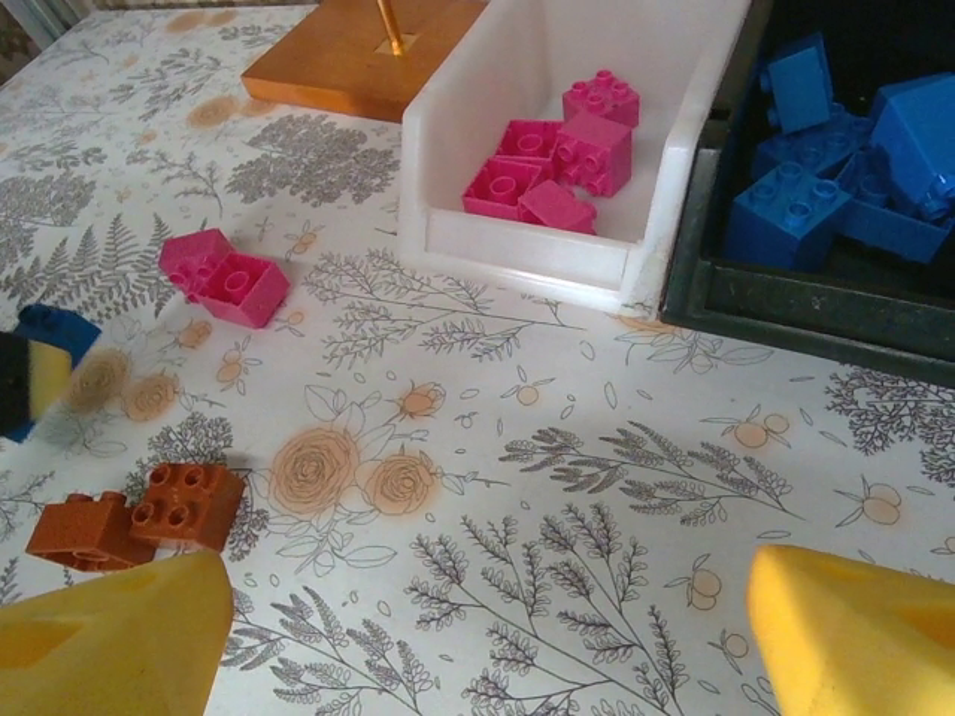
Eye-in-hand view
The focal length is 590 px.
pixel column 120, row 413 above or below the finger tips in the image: above
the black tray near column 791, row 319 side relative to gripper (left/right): right
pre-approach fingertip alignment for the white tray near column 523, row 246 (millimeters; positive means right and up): 17, 10
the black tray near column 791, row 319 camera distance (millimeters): 209
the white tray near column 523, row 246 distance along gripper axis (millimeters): 172
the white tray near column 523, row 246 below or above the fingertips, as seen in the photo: above
